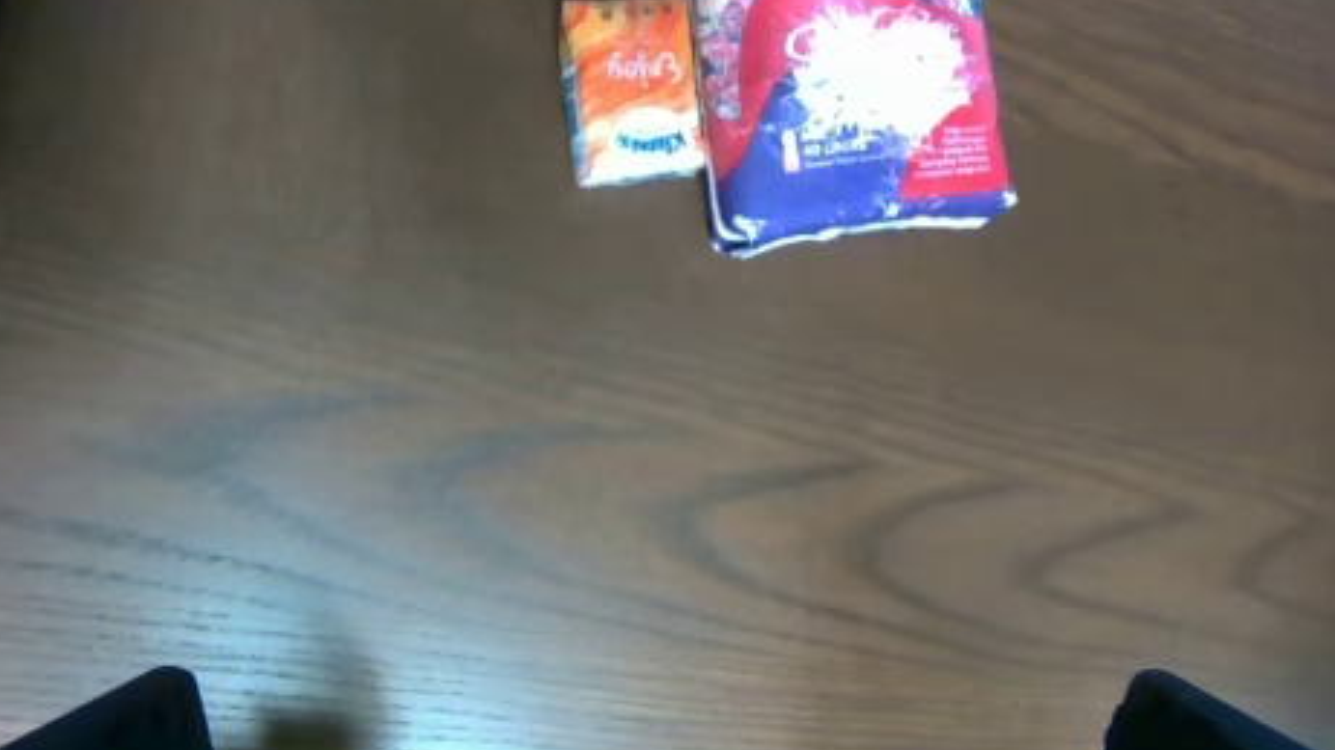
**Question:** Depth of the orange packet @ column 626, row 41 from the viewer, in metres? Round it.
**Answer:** approximately 0.39 metres

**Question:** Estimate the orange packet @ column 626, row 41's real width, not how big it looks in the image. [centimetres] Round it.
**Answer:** approximately 5 centimetres

